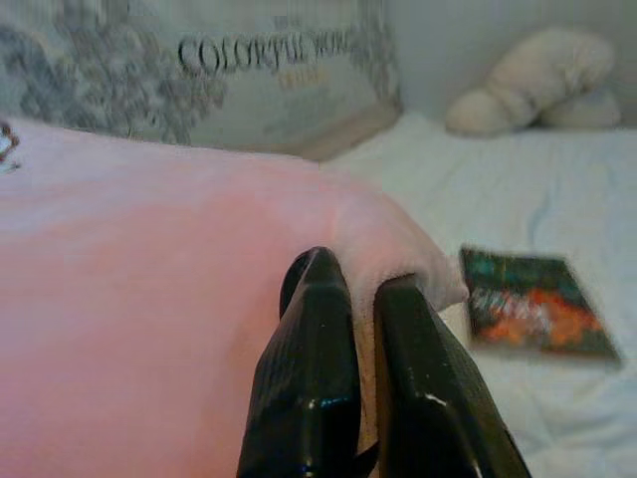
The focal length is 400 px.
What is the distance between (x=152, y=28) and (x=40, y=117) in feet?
0.818

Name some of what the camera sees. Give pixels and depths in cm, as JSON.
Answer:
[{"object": "small dark booklet", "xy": [532, 304], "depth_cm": 47.0}]

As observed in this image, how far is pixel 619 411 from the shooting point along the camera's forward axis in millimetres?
355

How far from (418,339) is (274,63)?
0.954 m

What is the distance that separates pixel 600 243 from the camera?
23.33 inches

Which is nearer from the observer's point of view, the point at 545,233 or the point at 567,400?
the point at 567,400

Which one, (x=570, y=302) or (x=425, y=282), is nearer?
(x=425, y=282)

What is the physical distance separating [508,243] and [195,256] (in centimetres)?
57.9

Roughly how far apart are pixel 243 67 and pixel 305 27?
27.0cm

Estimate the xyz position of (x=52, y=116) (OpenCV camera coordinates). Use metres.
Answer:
(-0.362, -0.168, 0.543)

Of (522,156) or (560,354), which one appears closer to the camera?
(560,354)

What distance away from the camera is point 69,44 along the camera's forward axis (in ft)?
1.836

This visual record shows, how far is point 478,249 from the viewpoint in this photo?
0.604m

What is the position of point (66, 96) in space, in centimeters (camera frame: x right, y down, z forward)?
(-35.2, -19.9, 55.6)

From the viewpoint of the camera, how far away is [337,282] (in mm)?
76

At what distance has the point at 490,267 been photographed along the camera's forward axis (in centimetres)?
54.4

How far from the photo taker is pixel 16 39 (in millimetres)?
511

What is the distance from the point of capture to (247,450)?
0.059 meters
